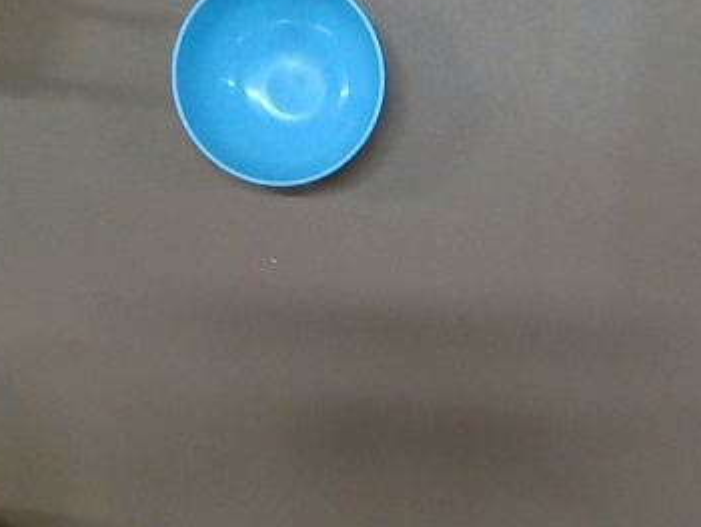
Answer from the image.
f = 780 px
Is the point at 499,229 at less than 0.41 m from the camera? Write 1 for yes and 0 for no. 0
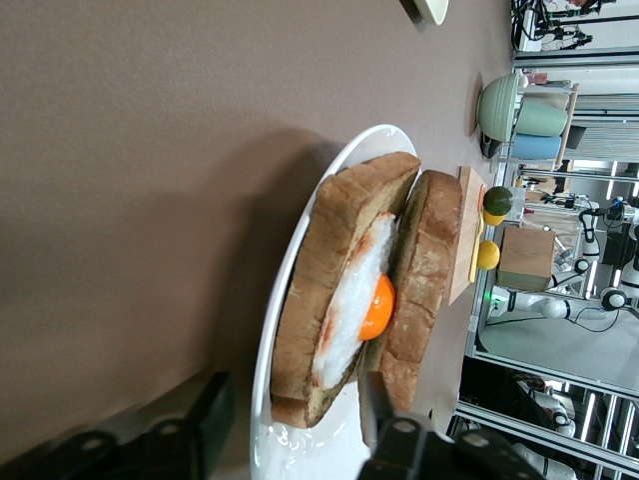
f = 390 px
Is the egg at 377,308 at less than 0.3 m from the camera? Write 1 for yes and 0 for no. 1
